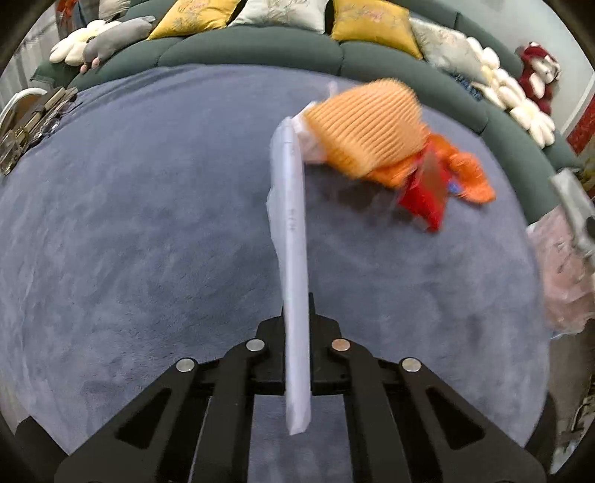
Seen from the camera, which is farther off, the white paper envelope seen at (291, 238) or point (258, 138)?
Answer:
Point (258, 138), by depth.
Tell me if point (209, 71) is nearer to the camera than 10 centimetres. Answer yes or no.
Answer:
no
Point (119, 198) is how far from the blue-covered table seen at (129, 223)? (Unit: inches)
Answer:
About 1.5 inches, straight-line.
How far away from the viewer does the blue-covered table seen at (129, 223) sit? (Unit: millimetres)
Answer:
That's 155 millimetres.
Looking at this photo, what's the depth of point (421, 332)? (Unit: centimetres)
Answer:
Maybe 14.6 centimetres.
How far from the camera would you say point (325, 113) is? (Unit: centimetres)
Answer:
I'd say 15.2 centimetres.
